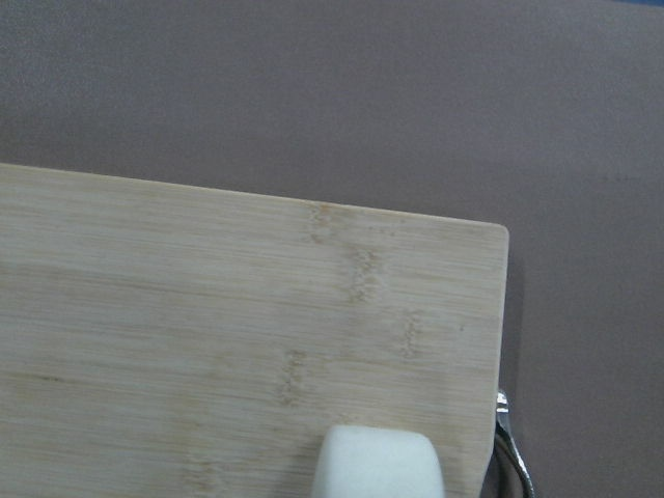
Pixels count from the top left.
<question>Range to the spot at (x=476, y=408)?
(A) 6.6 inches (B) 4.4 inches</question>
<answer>A</answer>
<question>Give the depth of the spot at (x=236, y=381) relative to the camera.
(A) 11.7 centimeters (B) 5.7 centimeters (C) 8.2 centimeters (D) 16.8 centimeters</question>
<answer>D</answer>
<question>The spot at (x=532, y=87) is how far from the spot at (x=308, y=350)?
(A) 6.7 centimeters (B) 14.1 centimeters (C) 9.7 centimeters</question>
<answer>B</answer>
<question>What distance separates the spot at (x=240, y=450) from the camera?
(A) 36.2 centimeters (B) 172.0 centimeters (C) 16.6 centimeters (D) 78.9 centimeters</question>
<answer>C</answer>
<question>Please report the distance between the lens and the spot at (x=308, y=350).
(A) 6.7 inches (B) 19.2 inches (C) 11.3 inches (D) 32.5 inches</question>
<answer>A</answer>
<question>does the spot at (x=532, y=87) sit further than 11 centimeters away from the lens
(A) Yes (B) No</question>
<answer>A</answer>
